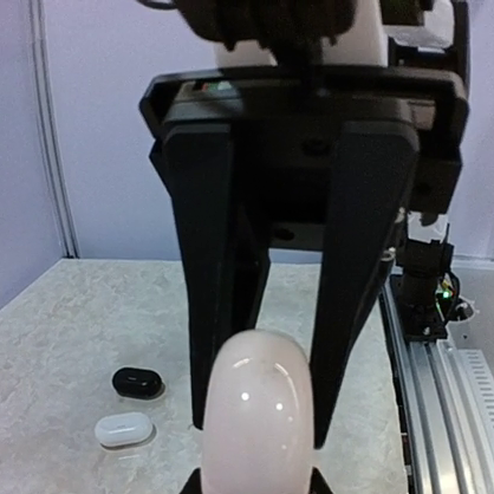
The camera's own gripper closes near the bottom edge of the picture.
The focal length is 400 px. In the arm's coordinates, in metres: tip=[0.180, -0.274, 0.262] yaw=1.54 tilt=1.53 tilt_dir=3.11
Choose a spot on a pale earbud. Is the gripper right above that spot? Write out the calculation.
Pale earbud: pixel (259, 408)
Going straight down, the gripper lands at: (255, 487)
Error right in the picture ~ 0.002 m
Error up in the picture ~ -0.008 m (measured in the arm's xy plane; from this camera angle, the point appears above the landing spot)
Picture right, in the arm's axes = (cos(yaw), sin(yaw)) = (cos(1.54), sin(1.54)) = (0.031, 1.000)
Picture up, in the arm's axes = (-sin(yaw), cos(yaw)) = (-1.000, 0.031)
Move = error right * picture right + error up * picture up = 0.002 * (0.031, 1.000) + (-0.008) * (-1.000, 0.031) = (0.008, 0.002) m
Target = tip + move = (0.180, -0.274) + (0.008, 0.002) = (0.188, -0.272) m
Distance to move = sqrt(0.008**2 + 0.002**2) = 0.008 m
Lined up (within 0.02 m)? 0.008 < 0.02, so yes
